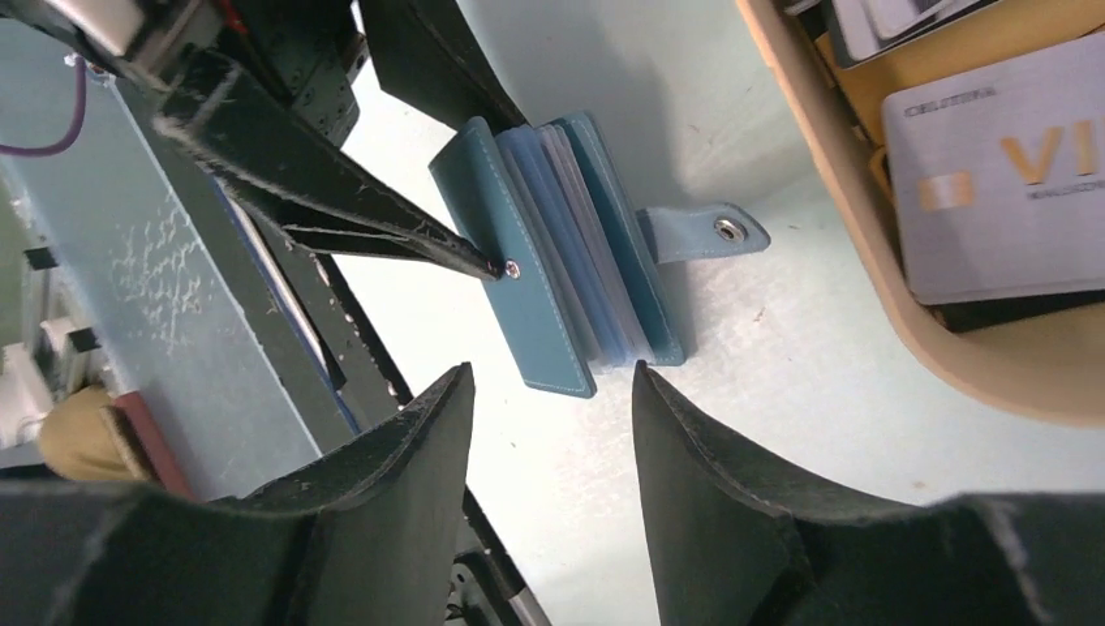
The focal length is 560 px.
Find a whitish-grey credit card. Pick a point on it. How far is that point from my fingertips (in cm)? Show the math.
Where the fingertips would meet: pixel (551, 377), depth ≈ 14.9 cm
Whitish-grey credit card: pixel (996, 131), depth ≈ 13.3 cm
Ahead = object depth − fingertip depth = 13.3 − 14.9 = -1.6 cm
Right of the fingertips ≈ 10.6 cm
Down from the fingertips ≈ -6.0 cm
Total distance = √(ahead² + right² + down²) = √((-1.6)² + 10.6² + (-6.0)²) = 12.3 cm
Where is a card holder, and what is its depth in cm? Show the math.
Location: (542, 211)
Edges: (438, 155), (672, 325)
Apparent span = √((672 − 438)² + (325 − 155)²) = 289 px
Physical span ≈ 10.8 cm
Depth = focal length × physical span / apparent span = 560 × 10.8 / 289 = 20.9 cm
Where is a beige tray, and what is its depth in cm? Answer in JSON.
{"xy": [1026, 364], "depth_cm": 13.6}
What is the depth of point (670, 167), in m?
0.206
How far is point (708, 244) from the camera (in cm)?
17.6
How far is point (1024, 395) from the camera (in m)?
0.129
